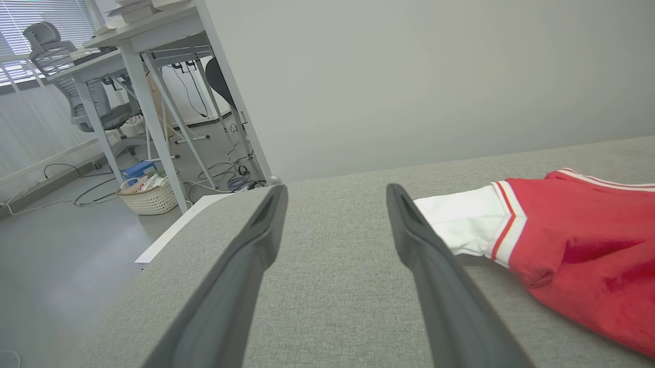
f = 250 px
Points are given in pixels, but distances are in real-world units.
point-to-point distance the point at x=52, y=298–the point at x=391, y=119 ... 1377 millimetres
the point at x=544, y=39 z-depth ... 445 millimetres
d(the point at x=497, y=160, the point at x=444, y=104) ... 221 millimetres
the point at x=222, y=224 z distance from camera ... 390 millimetres
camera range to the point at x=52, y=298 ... 883 millimetres
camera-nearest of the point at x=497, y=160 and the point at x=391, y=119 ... The point at x=497, y=160
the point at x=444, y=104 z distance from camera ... 549 millimetres
